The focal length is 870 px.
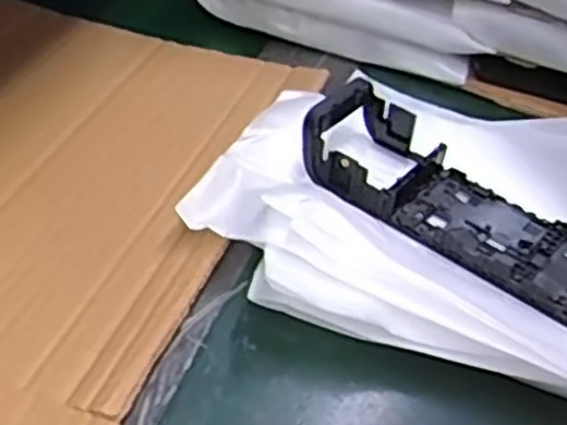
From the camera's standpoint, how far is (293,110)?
66.2 cm

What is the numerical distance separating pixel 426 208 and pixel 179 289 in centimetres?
18.2

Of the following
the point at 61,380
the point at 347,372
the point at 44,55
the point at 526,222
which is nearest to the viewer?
the point at 61,380

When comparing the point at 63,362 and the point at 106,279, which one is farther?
the point at 106,279

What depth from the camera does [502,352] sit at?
1.586 ft

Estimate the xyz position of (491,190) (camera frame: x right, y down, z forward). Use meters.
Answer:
(0.146, -0.016, 0.612)

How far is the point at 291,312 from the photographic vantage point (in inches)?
19.44

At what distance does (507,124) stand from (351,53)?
0.646 ft

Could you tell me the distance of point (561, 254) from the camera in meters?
0.564

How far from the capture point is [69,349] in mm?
469

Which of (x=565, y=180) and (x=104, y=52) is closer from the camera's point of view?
(x=565, y=180)

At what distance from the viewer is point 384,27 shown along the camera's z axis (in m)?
0.755

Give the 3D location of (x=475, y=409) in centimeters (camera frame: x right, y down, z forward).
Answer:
(10.9, 11.1, 49.2)

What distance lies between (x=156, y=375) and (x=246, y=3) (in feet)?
1.341

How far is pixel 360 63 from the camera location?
2.533ft

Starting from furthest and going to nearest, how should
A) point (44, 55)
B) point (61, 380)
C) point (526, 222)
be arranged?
point (44, 55)
point (526, 222)
point (61, 380)

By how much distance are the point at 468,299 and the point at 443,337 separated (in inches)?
1.09

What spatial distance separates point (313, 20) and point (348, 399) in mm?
398

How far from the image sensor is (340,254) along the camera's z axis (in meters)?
0.506

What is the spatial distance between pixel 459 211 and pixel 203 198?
174 millimetres

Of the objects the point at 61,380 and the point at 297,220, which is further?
the point at 297,220

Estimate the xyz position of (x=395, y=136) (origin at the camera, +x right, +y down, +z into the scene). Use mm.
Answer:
(82, -55, 636)

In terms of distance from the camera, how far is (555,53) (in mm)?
734
